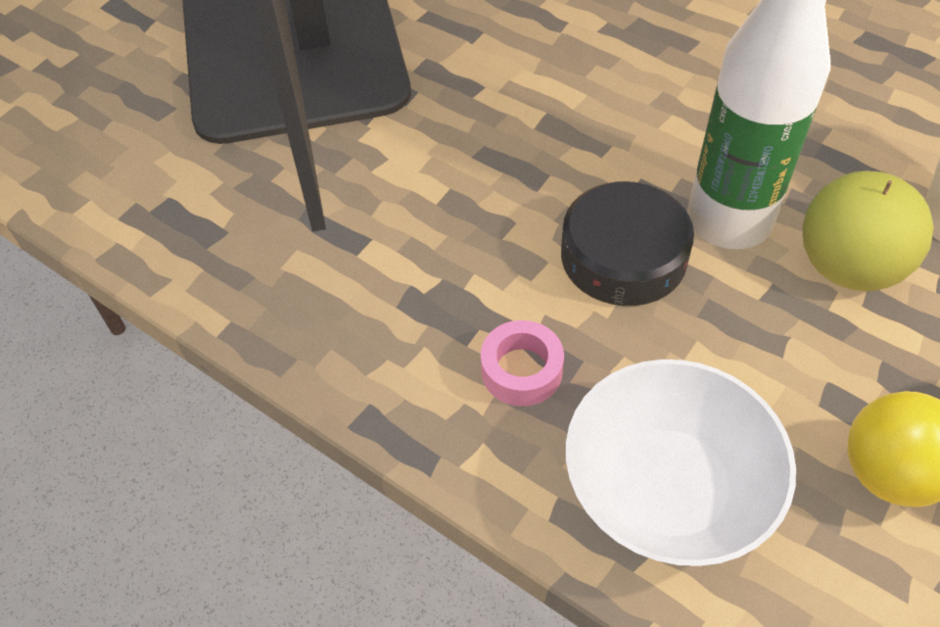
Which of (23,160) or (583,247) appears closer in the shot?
(583,247)

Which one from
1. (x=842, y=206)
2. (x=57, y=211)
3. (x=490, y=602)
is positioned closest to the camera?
(x=842, y=206)

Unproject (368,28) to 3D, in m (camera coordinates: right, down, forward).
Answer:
(-0.083, -0.233, 0.774)

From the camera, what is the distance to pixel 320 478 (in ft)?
5.168

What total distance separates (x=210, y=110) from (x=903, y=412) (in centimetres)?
52.6

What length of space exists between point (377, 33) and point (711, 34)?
0.273 m

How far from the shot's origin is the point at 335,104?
2.374ft

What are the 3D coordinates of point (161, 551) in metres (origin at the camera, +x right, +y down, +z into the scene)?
(-0.494, 0.379, 1.511)

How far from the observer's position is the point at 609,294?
60.8cm

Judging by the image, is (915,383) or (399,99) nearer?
(915,383)

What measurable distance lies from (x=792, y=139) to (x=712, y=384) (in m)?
0.155

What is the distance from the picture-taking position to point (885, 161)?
2.253 feet

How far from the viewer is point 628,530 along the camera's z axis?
0.518 metres

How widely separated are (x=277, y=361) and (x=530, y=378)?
163 mm

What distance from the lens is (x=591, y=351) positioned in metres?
0.600

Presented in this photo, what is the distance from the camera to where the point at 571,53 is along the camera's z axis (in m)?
0.765

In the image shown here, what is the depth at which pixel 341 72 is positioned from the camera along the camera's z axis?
744mm
